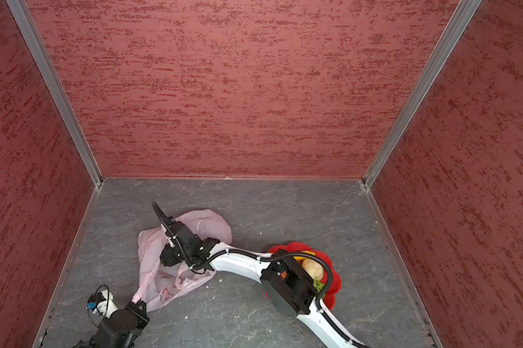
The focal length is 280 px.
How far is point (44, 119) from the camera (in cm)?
90.6
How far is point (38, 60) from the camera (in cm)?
85.5
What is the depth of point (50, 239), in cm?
92.9
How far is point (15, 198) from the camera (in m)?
0.774
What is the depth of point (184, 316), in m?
0.864
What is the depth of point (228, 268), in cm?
69.5
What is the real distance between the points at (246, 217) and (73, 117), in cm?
73.7
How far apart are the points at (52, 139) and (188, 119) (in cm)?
46.4
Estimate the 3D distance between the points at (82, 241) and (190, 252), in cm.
50.5
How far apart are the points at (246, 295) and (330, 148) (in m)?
0.679
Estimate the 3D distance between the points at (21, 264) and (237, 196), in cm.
76.8
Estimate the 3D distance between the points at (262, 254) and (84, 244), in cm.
70.4
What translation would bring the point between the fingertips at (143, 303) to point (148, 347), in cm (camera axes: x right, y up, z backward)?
0.3, -13.8, -3.8
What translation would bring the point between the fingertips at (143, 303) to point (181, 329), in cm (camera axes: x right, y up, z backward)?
9.3, -10.1, -6.8
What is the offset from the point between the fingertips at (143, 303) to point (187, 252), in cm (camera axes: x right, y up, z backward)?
12.0, 14.1, -0.2
